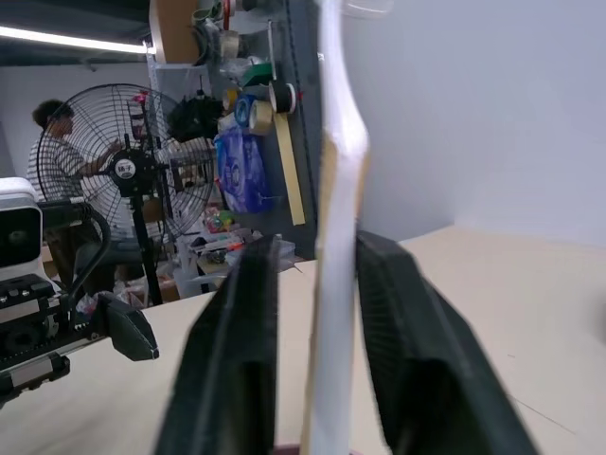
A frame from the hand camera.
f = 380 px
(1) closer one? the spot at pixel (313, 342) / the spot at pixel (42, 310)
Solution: The spot at pixel (313, 342) is the nearer one.
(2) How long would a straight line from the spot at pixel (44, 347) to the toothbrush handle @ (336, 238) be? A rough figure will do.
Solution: Just about 20 centimeters.
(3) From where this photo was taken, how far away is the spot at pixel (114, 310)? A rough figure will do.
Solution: Its depth is about 22 centimeters.
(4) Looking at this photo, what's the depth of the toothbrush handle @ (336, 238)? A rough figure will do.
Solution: Its depth is about 9 centimeters.
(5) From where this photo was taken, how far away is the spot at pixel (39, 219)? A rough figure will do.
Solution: It's 21 centimeters away.
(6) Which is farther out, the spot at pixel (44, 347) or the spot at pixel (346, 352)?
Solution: The more distant is the spot at pixel (44, 347).
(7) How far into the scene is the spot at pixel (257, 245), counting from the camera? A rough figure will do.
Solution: Roughly 9 centimeters from the viewpoint.
